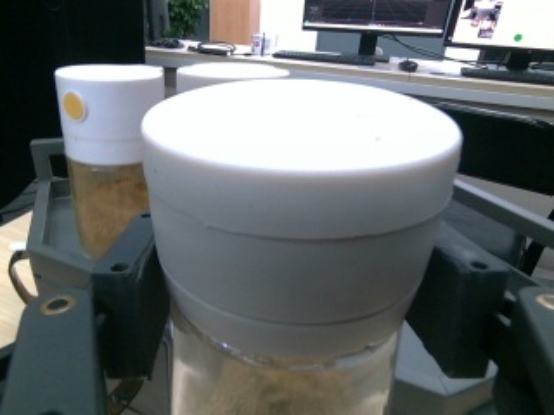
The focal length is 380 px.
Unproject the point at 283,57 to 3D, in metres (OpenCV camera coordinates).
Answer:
(0.024, -0.658, 1.662)

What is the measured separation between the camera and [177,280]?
0.069 meters

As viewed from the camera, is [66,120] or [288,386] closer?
[288,386]

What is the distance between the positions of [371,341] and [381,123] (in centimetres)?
4.0

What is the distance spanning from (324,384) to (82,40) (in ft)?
5.476

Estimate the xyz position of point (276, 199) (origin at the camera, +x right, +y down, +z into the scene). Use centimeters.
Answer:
(0.0, -0.1, 5.2)

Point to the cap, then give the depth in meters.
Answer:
(305, 173), 0.051 meters

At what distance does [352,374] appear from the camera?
7.4cm

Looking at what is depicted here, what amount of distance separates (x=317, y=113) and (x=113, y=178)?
16.9 centimetres

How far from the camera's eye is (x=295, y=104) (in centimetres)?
7.6

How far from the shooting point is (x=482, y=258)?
7.7 centimetres

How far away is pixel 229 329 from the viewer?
6.7cm

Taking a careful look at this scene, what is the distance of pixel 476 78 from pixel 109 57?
4.613 ft

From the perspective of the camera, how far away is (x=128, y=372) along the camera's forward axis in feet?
0.240

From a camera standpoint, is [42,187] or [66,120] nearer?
[66,120]

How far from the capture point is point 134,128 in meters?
0.200

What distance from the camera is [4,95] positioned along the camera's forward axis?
1346mm
